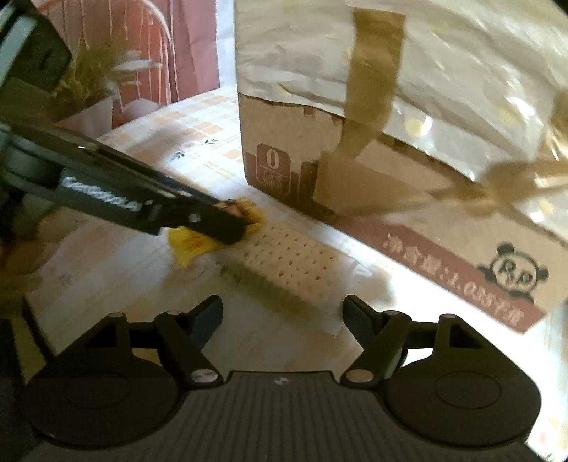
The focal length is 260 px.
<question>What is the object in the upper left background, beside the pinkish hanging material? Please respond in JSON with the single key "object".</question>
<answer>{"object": "potted plant"}</answer>
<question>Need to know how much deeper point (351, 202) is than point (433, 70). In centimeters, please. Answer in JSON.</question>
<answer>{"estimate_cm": 7.7}</answer>
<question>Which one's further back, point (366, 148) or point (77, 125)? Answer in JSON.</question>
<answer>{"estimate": "point (77, 125)"}</answer>
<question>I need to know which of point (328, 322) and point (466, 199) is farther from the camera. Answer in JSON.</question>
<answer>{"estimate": "point (328, 322)"}</answer>
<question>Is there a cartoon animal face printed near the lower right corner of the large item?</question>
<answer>Yes, a cartoon animal face is printed there.</answer>
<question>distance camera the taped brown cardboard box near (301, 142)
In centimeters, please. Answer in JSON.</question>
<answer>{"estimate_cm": 17.8}</answer>
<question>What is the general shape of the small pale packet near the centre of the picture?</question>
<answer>Roughly rectangular</answer>
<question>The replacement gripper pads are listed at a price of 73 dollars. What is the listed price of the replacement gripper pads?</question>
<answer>The replacement gripper pads are listed at 73 dollars.</answer>
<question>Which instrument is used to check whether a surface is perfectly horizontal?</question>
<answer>A spirit level</answer>
